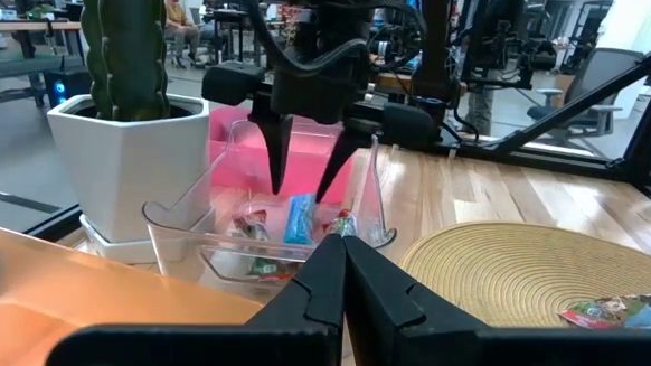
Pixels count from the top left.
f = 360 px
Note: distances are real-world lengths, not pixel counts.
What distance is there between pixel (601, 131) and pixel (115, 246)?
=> 366.9 cm
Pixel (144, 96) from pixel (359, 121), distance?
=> 18.9 cm
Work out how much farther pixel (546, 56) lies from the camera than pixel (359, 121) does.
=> 122.4 cm
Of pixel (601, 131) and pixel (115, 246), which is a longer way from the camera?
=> pixel (601, 131)
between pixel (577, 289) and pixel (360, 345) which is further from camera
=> pixel (577, 289)
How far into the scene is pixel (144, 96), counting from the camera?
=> 31.4 cm
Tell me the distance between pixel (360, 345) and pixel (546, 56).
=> 178.4 cm
